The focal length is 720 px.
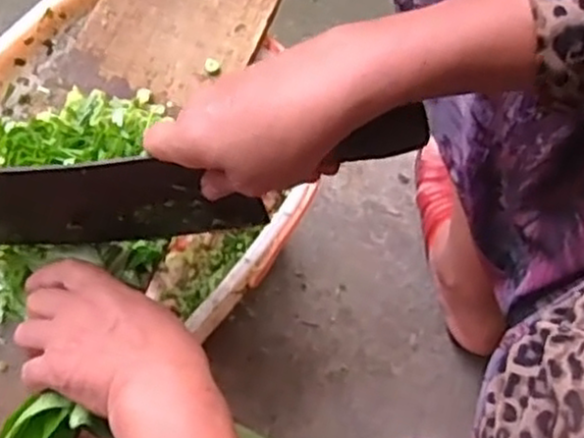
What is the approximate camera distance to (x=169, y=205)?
18.21 inches

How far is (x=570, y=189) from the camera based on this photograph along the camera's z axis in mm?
469

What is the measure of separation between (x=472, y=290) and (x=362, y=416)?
0.584 ft

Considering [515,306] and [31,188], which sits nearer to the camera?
[31,188]

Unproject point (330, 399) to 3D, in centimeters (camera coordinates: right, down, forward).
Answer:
(3.9, 18.5, 74.6)

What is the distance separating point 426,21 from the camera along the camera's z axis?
362 mm

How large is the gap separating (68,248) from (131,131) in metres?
0.097

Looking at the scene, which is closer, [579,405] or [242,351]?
[579,405]

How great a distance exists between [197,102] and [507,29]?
162mm

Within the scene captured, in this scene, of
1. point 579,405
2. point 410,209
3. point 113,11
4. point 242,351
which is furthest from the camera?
point 410,209

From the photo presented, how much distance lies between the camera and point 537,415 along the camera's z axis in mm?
346

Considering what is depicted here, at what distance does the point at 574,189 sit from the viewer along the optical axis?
0.468m

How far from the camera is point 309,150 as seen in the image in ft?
1.201

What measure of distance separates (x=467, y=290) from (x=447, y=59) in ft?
1.237

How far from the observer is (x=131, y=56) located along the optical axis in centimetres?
57.6

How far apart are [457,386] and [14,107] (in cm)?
52.0

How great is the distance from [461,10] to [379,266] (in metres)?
0.467

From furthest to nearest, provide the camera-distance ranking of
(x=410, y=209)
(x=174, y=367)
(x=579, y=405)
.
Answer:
(x=410, y=209) → (x=174, y=367) → (x=579, y=405)

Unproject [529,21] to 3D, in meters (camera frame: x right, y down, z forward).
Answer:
(0.115, -0.096, 0.353)

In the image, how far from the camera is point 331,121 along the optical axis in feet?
1.166

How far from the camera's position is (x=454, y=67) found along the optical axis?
1.158 feet

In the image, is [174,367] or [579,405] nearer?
[579,405]

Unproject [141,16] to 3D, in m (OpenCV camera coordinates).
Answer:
(-0.122, -0.165, 0.588)
